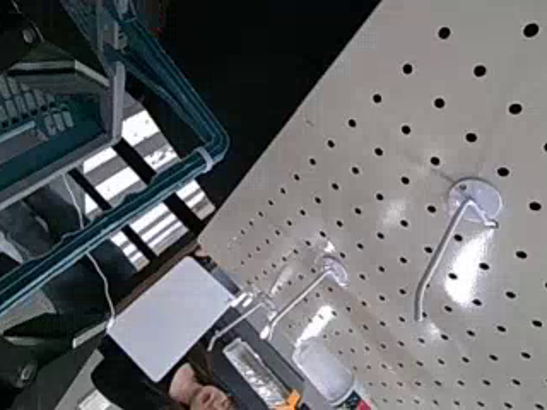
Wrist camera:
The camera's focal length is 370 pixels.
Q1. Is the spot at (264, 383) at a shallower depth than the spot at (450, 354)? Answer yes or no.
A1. No.

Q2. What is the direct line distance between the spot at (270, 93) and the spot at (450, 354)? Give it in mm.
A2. 359 mm.

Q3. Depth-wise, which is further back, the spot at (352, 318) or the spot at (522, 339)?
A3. The spot at (352, 318).

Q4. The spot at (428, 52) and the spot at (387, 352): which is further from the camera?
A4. The spot at (387, 352).

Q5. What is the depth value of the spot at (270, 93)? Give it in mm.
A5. 478 mm.

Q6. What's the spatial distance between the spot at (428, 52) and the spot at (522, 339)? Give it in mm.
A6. 235 mm.

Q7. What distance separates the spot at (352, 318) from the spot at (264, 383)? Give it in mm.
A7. 145 mm.

